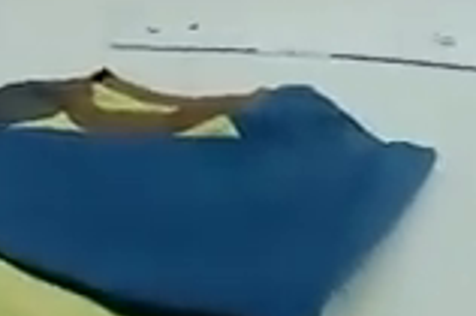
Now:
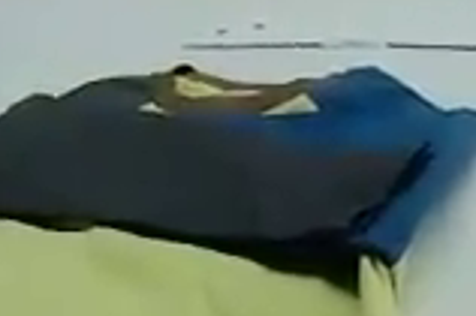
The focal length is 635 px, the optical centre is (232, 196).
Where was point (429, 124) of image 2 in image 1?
[362, 159]
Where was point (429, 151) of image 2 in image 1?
[356, 193]
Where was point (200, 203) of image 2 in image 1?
[97, 242]
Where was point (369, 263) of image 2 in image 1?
out of view
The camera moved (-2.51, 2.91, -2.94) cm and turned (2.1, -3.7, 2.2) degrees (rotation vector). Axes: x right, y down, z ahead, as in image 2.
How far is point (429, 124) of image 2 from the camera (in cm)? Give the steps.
In image 1: (362, 159)
Lens distortion: too large to triangulate
Estimated depth ≈ 33.5 cm
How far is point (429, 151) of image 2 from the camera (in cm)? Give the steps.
In image 1: (356, 193)
Lens distortion: too large to triangulate
Estimated depth ≈ 29.6 cm
